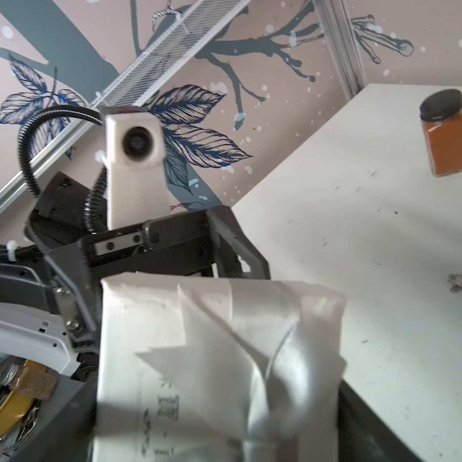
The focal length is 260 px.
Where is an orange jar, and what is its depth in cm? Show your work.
Pixel: (442, 112)
Edge pixels: (438, 91), (454, 172)
Size in pixels = sqrt((454 - 438)^2 + (172 - 91)^2) = 83 px
Actual size ≈ 11.0 cm
Depth = focal length * actual size / size in pixels = 260 * 11.0 / 83 = 34.5 cm
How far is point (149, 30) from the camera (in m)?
0.53
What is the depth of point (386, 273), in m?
0.35
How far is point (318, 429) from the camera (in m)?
0.07
